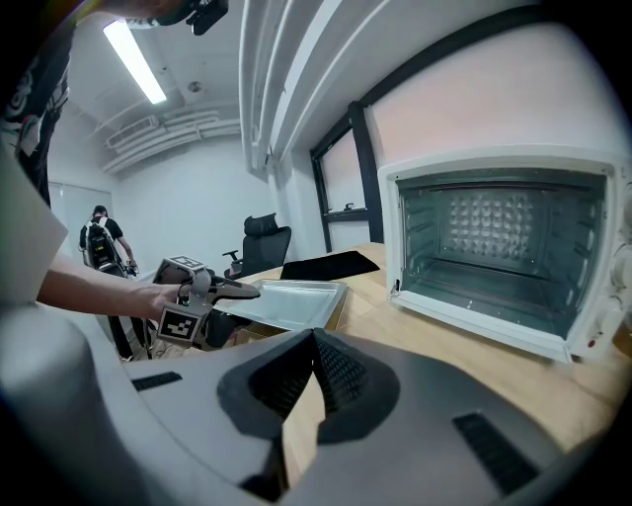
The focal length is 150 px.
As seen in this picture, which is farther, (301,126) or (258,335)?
(301,126)

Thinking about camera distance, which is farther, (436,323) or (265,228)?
(265,228)

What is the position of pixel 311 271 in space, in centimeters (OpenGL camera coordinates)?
(-1.3, -5.5, -54.7)

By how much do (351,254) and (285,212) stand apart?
189.2cm

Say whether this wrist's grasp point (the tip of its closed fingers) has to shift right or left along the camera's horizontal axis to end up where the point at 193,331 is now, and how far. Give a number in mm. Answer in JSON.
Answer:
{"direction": "left", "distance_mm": 155}

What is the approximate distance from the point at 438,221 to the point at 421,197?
0.486ft

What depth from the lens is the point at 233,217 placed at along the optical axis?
91.74 inches

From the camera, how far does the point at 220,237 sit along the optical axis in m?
2.311

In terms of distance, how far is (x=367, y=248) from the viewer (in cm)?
70.1

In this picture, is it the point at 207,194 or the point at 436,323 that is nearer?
the point at 436,323

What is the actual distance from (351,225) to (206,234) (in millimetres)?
2341

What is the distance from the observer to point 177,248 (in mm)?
2040

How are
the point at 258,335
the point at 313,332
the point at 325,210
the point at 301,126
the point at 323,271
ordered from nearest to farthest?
1. the point at 313,332
2. the point at 258,335
3. the point at 323,271
4. the point at 301,126
5. the point at 325,210

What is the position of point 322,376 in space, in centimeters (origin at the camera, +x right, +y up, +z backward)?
(0.5, -8.5, -8.9)

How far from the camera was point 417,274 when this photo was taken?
30.1 cm

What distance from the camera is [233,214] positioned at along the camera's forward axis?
7.616ft

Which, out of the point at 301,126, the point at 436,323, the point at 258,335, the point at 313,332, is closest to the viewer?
the point at 313,332

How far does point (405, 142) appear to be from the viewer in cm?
69.3

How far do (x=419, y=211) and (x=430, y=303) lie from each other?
187mm

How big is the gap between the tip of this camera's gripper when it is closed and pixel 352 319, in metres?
0.197

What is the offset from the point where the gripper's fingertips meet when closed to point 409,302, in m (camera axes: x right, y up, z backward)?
(0.177, -0.031, -0.129)

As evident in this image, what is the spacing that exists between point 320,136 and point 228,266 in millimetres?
2421

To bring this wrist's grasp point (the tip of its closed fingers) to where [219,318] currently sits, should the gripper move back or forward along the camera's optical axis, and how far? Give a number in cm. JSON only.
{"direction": "forward", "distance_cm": 12.0}

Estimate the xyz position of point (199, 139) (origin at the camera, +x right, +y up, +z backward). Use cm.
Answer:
(-197.6, 200.4, -177.6)

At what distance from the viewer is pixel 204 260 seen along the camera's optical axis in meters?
2.267

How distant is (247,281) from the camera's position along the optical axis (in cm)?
58.8

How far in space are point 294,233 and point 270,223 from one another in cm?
112.9
